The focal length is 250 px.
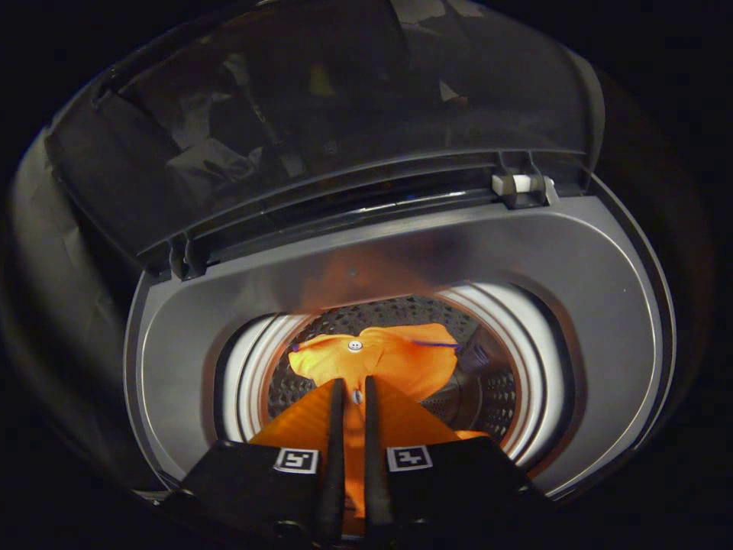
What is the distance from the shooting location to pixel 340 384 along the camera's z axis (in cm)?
12.7

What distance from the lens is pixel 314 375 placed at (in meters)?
0.138

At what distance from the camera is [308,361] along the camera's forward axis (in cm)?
14.6

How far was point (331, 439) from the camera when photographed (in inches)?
2.91

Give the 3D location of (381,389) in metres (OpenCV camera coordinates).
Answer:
(0.009, 0.071, 0.120)

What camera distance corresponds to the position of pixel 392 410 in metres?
0.098

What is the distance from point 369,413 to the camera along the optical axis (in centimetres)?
9.5

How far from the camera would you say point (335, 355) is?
14.7 centimetres

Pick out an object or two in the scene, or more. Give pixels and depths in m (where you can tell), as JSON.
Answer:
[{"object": "perforated steel drum", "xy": [485, 396]}, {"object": "orange buttoned cloth garment", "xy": [386, 356], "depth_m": 0.143}]

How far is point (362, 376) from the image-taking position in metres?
0.134

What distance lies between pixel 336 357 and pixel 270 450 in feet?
0.295

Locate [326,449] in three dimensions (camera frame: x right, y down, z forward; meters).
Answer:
(-0.014, 0.074, 0.067)
